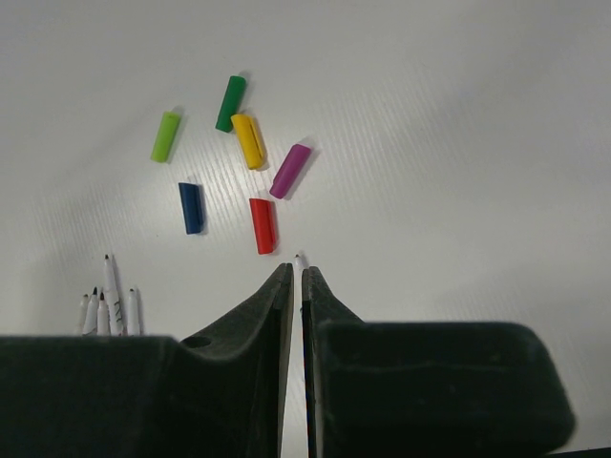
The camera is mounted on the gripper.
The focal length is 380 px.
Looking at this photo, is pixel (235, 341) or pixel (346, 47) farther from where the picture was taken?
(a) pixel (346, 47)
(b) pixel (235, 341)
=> a
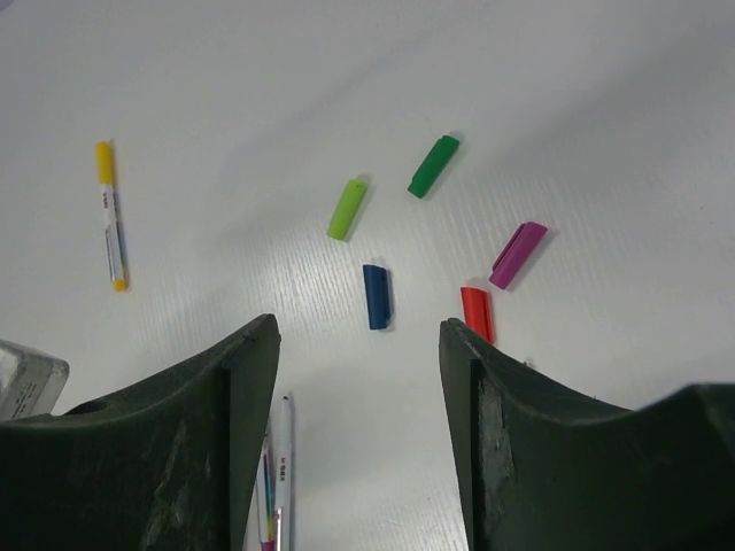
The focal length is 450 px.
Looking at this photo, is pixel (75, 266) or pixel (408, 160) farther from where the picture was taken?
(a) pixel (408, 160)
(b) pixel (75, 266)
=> b
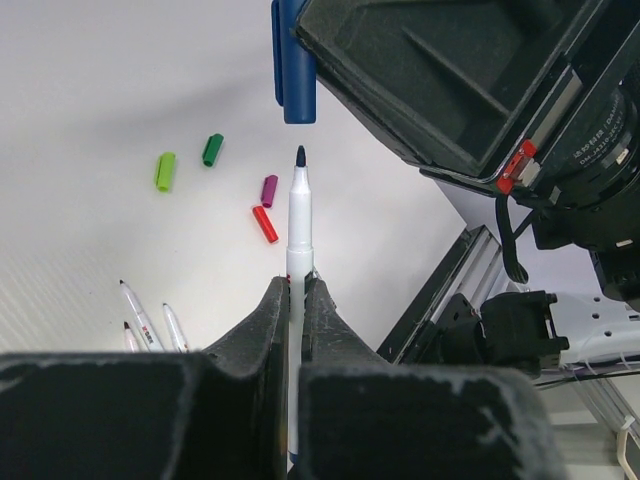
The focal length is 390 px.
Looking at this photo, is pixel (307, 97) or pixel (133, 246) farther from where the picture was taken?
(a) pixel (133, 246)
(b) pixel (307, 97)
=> a
